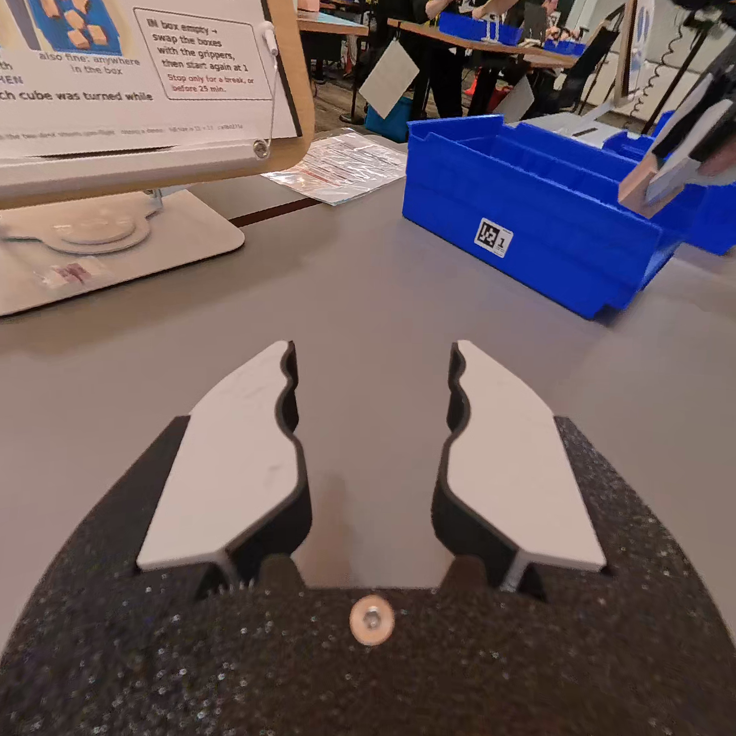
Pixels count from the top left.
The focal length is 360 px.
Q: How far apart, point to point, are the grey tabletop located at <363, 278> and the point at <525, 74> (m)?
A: approx 4.290 m
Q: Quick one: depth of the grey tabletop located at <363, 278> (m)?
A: The depth is 0.365 m.
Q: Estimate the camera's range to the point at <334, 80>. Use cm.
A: 461.5 cm or so.
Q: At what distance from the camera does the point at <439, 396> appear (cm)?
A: Roughly 26.9 cm from the viewpoint.
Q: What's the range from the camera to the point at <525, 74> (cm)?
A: Close to 339.3 cm.
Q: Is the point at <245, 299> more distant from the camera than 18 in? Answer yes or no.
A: no
